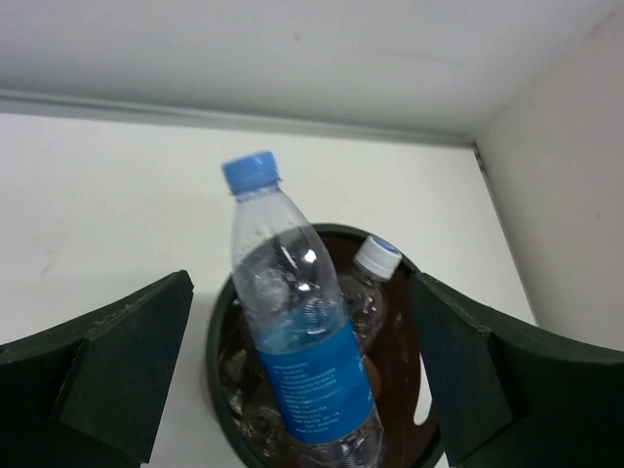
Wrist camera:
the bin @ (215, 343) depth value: 25.5 centimeters
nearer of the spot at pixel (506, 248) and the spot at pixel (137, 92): The spot at pixel (137, 92)
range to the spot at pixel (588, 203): 64.6 centimeters
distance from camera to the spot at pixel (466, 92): 71.7 centimeters
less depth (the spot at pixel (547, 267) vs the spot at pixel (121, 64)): The spot at pixel (121, 64)
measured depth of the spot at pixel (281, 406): 24.4 centimeters
